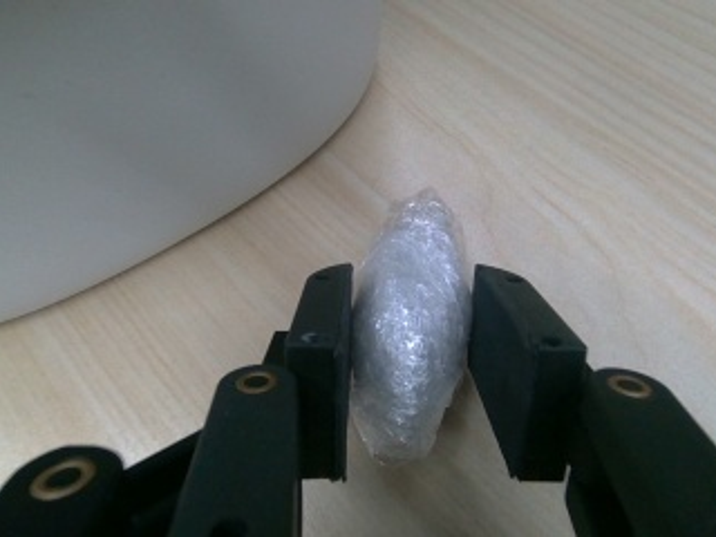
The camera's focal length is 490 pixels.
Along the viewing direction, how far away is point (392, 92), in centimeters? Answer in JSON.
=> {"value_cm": 15.2}
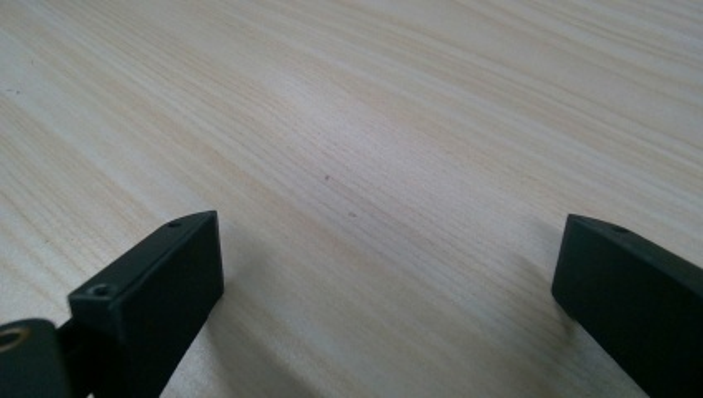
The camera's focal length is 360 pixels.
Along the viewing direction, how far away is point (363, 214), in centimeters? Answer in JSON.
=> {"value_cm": 11.1}
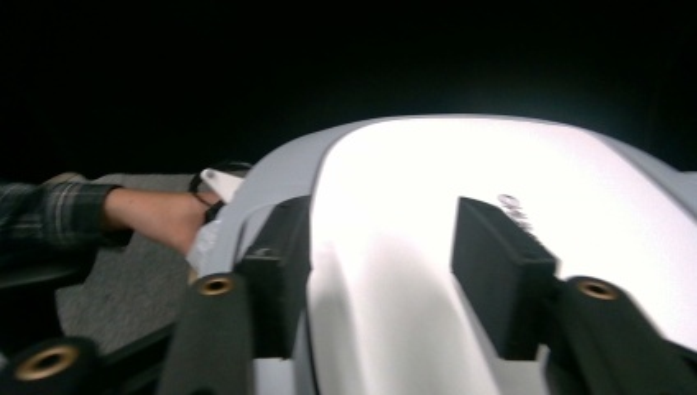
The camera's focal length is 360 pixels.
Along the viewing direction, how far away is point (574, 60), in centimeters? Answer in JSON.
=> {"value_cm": 111.3}
